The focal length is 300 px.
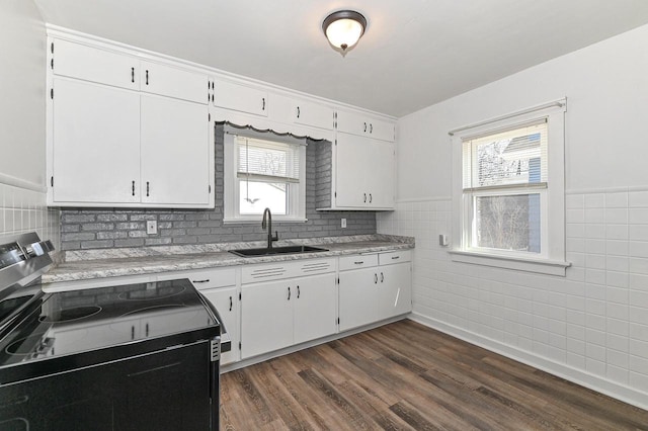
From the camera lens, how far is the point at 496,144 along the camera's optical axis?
9.41 feet

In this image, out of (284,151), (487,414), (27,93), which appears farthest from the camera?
(284,151)

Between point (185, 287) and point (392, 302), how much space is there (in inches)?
96.3

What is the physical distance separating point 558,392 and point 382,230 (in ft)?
7.64

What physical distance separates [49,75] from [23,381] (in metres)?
2.06

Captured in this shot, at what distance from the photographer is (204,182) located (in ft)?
8.32

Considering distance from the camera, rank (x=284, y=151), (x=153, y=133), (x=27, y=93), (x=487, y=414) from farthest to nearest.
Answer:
(x=284, y=151), (x=153, y=133), (x=487, y=414), (x=27, y=93)

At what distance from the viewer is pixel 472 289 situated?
302 centimetres

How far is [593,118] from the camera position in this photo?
7.25 feet

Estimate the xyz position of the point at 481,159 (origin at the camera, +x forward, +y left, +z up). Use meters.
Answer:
(2.99, -1.56, 0.56)

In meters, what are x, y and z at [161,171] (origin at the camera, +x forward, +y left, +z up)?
(2.35, 1.27, 0.34)

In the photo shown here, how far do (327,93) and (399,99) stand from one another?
30.9 inches

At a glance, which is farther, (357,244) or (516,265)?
(357,244)

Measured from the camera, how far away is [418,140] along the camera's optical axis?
3553mm

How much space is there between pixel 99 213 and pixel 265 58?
71.0 inches

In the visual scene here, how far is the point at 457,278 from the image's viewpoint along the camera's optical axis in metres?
3.15

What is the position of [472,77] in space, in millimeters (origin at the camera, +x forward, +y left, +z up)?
(2713, -1333, 1242)

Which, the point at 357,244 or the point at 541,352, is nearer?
the point at 541,352

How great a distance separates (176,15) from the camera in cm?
187

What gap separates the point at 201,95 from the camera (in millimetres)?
2520

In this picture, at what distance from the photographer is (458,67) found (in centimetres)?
253

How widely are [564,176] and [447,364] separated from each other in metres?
1.79

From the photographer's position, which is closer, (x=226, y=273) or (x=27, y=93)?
(x=27, y=93)
